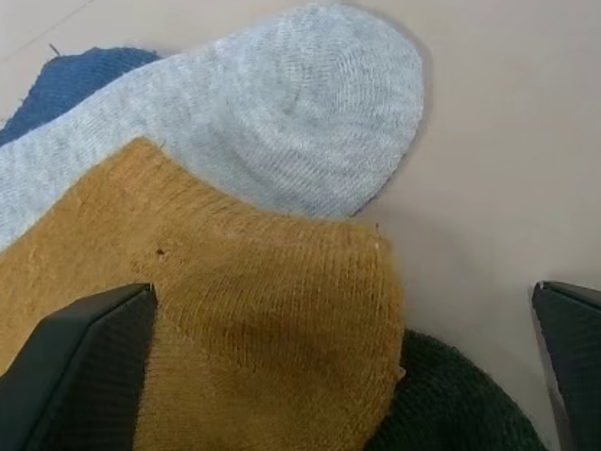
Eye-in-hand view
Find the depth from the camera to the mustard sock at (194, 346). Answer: 4.0 inches
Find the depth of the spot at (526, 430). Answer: 3.4 inches
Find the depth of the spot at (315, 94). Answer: 5.6 inches
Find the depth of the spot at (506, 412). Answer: 3.5 inches
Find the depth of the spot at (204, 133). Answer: 5.8 inches
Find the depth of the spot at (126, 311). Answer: 3.5 inches
